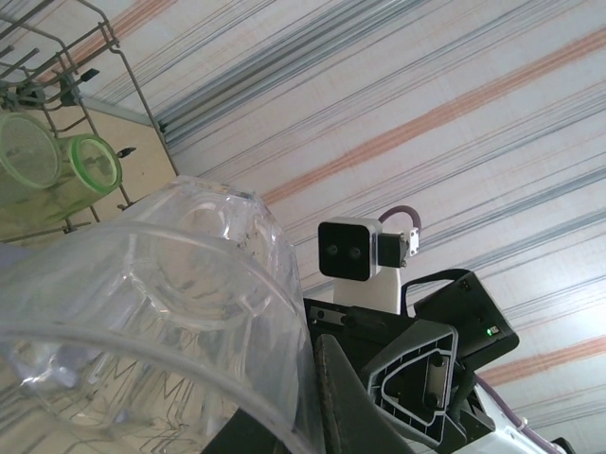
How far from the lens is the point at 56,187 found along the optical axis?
34.3cm

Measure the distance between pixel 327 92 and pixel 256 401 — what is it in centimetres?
79.4

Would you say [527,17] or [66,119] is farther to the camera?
[527,17]

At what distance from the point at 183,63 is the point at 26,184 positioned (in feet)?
1.63

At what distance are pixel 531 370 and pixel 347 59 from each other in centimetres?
73.2

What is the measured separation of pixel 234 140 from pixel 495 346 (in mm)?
683

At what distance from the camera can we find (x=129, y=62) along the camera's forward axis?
612 mm

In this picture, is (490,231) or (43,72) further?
(490,231)

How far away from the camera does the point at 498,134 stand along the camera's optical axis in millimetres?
712

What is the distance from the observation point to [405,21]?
732 mm

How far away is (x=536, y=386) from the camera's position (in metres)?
0.73

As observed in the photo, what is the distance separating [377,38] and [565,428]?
0.86m

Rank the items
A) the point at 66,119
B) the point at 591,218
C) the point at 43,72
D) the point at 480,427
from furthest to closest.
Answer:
the point at 591,218 → the point at 66,119 → the point at 43,72 → the point at 480,427

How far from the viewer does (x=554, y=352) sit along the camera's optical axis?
715 mm

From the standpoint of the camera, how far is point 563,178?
2.269ft

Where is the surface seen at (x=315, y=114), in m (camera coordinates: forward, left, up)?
(0.786, -0.035, 0.234)

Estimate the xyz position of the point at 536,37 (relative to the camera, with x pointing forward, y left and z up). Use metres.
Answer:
(0.686, -0.446, 0.352)

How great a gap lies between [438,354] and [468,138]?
627 millimetres

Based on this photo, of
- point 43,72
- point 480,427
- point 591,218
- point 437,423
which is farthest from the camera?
point 591,218

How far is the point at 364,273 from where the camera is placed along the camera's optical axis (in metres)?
0.26

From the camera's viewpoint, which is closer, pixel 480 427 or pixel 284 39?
pixel 480 427

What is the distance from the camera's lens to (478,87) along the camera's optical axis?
71.3 cm

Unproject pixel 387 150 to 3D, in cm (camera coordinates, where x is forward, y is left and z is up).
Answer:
(75.9, -18.2, 15.2)
